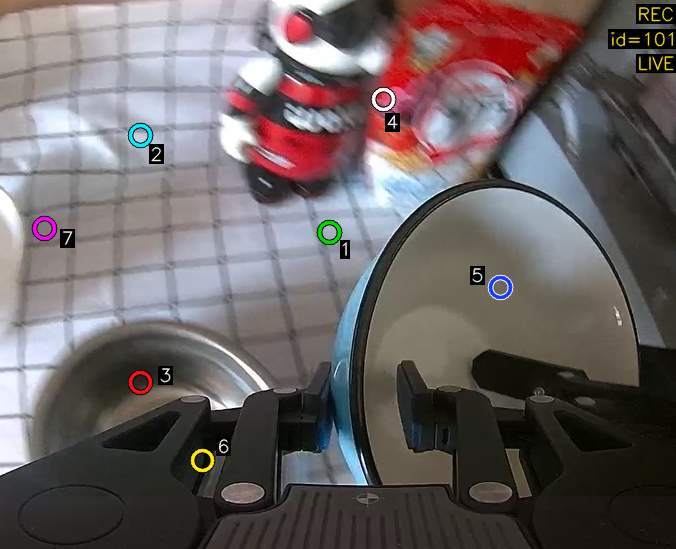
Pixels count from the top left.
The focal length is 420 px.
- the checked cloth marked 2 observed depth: 13.7 in
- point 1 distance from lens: 16.3 in
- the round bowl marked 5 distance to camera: 7.2 in
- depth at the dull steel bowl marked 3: 10.3 in
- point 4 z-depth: 12.2 in
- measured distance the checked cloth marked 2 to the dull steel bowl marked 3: 8.9 in
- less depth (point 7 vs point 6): point 6
